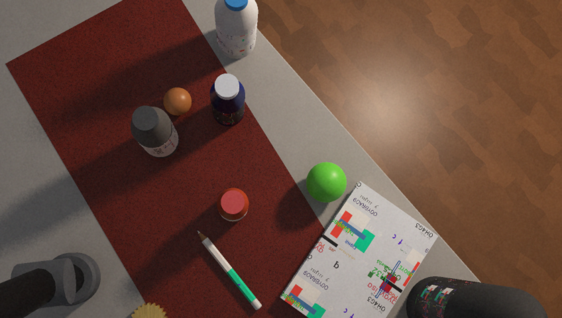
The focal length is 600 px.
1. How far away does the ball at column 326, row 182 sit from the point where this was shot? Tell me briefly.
80.9 cm from the camera.
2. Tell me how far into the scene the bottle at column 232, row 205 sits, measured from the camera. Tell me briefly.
Maybe 75.4 cm.
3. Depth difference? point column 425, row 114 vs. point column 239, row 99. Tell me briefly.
Approximately 86.8 cm.
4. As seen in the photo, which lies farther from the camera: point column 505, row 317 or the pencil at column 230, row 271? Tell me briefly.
The pencil at column 230, row 271, by depth.
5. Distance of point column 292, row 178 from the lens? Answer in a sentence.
The depth is 86.2 cm.
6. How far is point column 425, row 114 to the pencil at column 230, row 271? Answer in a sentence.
That's roughly 96.8 cm.
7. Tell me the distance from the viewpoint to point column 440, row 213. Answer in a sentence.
The camera is 159.1 cm from point column 440, row 213.
